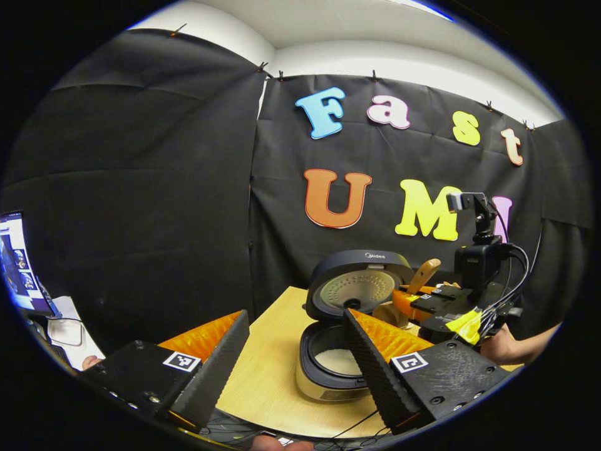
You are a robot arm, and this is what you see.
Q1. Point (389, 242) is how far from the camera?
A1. Roughly 83.5 centimetres.

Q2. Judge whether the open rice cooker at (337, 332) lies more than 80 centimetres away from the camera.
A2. No.

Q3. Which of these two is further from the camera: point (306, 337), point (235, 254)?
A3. Point (235, 254).

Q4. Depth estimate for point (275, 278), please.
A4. Roughly 99.4 centimetres.

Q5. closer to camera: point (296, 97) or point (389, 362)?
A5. Point (389, 362).

